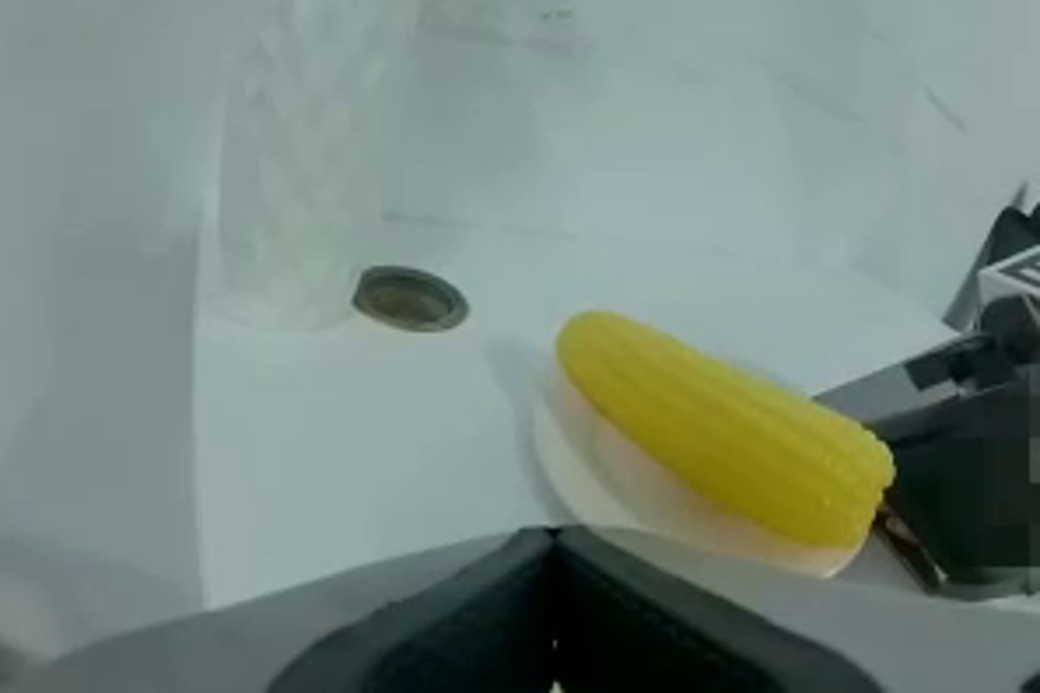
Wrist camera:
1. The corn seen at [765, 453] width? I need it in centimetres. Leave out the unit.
4.8
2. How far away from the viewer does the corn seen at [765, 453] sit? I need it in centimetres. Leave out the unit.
17.7
